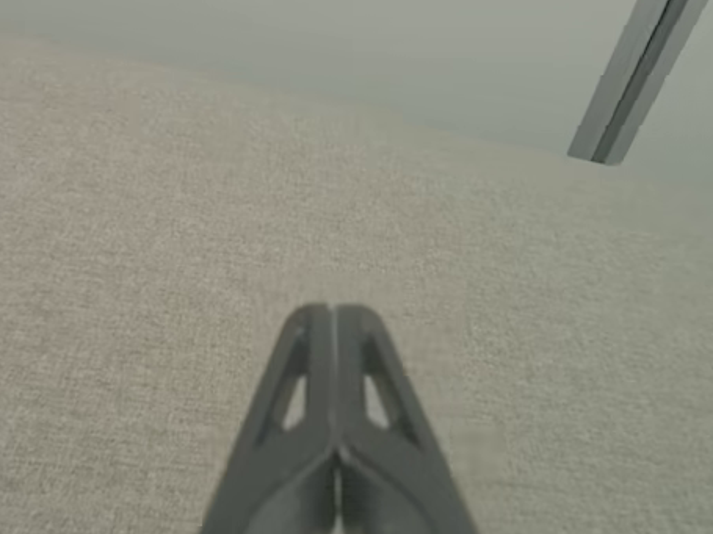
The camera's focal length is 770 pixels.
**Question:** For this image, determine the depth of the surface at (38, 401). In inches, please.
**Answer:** Around 8.7 inches

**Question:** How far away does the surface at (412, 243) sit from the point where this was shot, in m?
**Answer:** Around 0.328 metres

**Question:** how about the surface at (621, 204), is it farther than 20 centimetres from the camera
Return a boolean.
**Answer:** True

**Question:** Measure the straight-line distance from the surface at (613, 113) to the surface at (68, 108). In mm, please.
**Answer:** Around 562 millimetres

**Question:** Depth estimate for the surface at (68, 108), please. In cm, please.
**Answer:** Around 36.6 centimetres

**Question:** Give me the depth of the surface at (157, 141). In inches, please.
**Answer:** Around 14.0 inches

